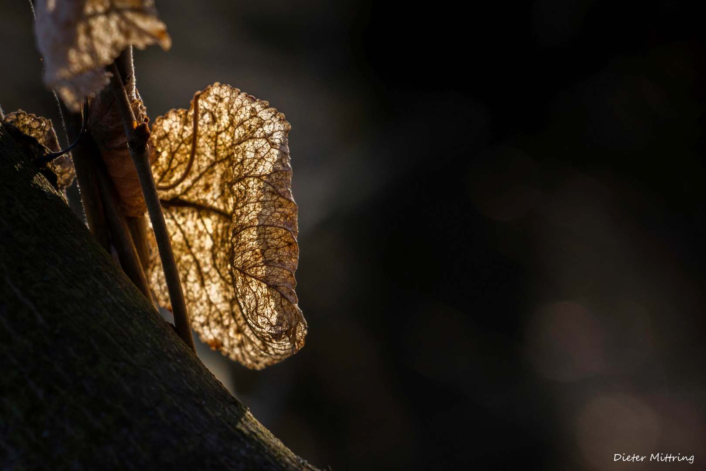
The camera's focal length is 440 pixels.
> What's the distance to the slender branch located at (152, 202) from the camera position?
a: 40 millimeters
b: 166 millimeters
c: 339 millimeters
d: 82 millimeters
d
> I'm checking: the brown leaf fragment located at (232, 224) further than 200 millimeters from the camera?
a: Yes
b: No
b
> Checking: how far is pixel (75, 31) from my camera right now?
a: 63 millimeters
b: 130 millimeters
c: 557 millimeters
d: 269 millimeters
a
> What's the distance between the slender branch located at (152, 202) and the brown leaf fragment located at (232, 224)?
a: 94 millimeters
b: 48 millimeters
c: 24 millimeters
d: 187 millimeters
c
